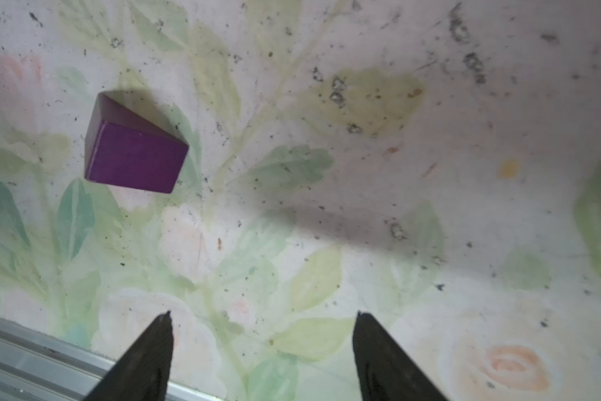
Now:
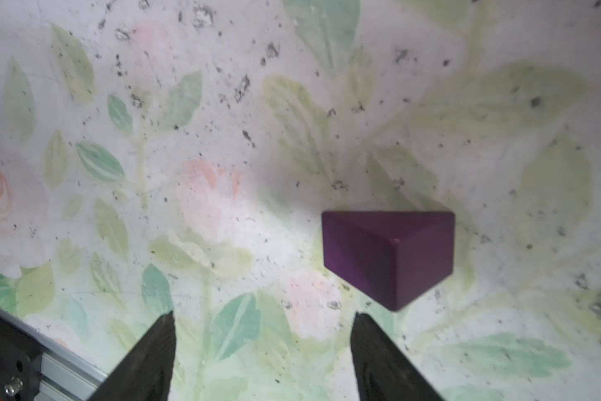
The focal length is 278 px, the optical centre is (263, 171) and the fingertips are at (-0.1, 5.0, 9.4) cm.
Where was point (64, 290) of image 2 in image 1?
out of view
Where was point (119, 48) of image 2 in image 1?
out of view
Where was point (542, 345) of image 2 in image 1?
[308, 149]
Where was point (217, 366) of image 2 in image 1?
[71, 266]
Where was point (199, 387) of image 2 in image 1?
[63, 296]
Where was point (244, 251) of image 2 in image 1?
[61, 136]
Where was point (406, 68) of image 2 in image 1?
out of view
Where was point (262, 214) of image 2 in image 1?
[66, 92]
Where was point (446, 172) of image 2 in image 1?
[190, 2]
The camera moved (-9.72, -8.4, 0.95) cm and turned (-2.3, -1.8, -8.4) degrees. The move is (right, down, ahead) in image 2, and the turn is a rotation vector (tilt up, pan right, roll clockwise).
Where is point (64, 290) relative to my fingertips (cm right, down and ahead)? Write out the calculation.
Match in image 1: out of view, so can't triangulate
Depth ≈ 20.2 cm
Right of the camera ≈ -14.4 cm
Down from the camera ≈ 8.0 cm
Offset = (right, down, depth) − fingertips = (-14.4, 8.0, 20.2) − (-0.1, 5.0, 9.4) = (-14.3, 3.0, 10.8) cm
Would closing now pinch that exact spot? no
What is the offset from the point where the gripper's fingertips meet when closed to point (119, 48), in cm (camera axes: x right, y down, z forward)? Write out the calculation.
Match in image 1: out of view, so can't triangulate
Depth ≈ 15.0 cm
Right of the camera ≈ -7.8 cm
Down from the camera ≈ -6.2 cm
Offset = (right, down, depth) − fingertips = (-7.8, -6.2, 15.0) − (-0.1, 5.0, 9.4) = (-7.7, -11.2, 5.6) cm
Would closing now pinch that exact spot? no
